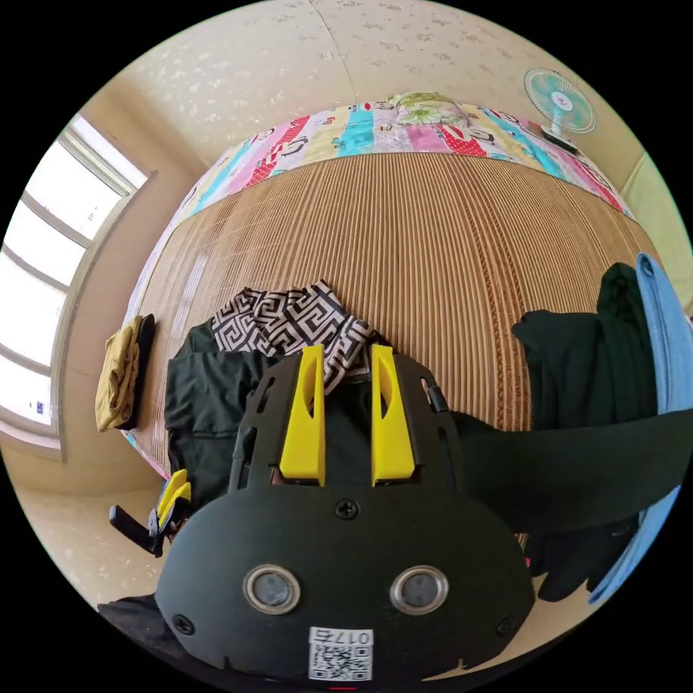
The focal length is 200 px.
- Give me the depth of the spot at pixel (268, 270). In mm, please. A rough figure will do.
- 375 mm
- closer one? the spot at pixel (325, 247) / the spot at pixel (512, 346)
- the spot at pixel (512, 346)
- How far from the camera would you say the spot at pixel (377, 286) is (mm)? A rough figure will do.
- 305 mm
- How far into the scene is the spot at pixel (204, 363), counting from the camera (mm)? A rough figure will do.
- 333 mm
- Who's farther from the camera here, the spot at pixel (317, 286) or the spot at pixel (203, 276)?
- the spot at pixel (203, 276)
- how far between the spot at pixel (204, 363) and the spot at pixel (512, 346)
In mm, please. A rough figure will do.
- 522 mm
